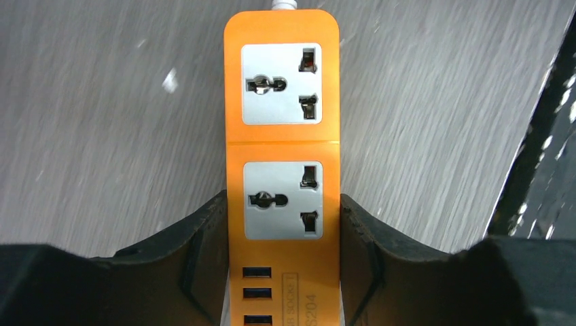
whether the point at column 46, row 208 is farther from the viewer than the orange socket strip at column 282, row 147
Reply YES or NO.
YES

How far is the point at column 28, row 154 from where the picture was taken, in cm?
17.1 cm, roughly.

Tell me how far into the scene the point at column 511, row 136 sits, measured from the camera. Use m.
0.154 m from the camera.

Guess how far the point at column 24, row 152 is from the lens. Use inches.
It's about 6.7 in away.

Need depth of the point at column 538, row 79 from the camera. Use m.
Maybe 0.151 m.

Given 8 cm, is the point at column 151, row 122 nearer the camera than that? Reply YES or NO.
NO

